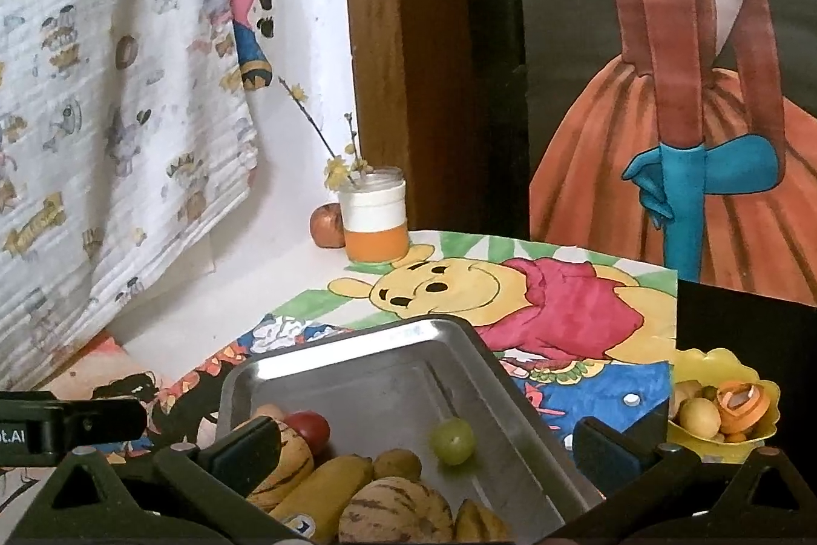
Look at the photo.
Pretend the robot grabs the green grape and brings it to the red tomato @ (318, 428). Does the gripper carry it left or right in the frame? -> Left
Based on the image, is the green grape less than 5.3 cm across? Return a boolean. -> True
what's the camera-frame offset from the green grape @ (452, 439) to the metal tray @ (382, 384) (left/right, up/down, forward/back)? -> 4.8 cm left, 1.9 cm up, 7.9 cm forward
